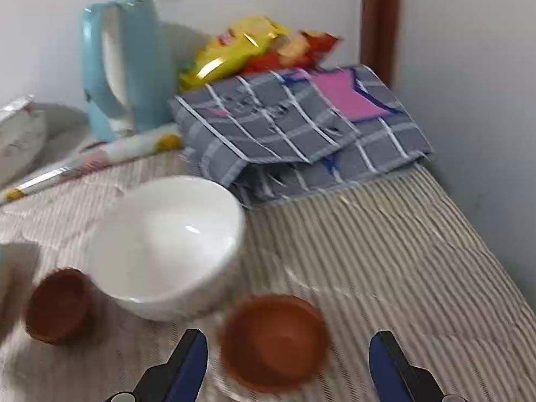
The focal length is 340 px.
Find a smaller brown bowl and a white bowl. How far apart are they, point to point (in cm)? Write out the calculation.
Smaller brown bowl: pixel (273, 340), depth ~ 22.3 cm
White bowl: pixel (167, 251), depth ~ 27.0 cm
Gap in the image plane ~ 11.0 cm
Depth gap = 27.0 - 22.3 = 4.7 cm
Total distance = sqrt(gap in the image plane**2 + depth gap**2) = sqrt(11.0**2 + 4.7**2) = 12.0 cm
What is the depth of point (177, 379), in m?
0.081
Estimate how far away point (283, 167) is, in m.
0.339
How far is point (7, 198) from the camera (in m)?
0.346
